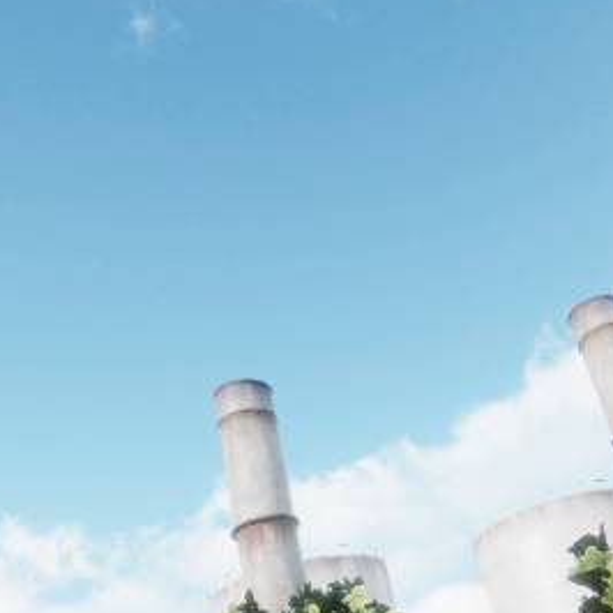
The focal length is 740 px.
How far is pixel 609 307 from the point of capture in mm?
69172

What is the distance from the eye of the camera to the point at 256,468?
66.8m

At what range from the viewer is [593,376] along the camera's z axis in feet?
222

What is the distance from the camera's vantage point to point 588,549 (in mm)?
16795

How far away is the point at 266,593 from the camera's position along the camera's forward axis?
60127 mm

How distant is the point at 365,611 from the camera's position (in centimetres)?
1787

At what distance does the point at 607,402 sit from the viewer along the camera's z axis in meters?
65.2
